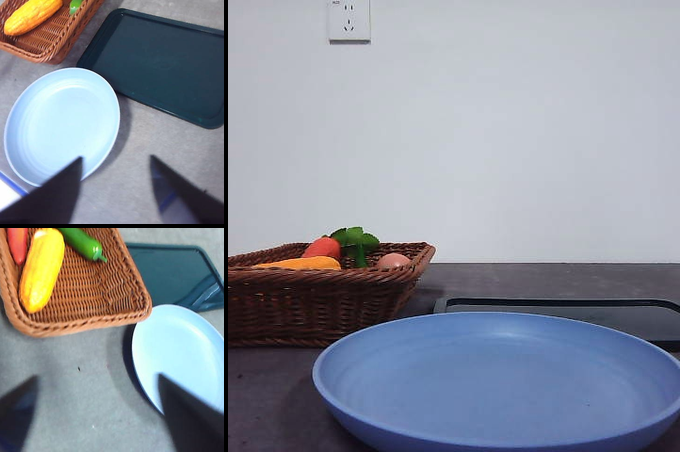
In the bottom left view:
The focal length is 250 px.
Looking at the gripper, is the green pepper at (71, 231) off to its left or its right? left
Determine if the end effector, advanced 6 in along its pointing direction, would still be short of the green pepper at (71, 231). yes
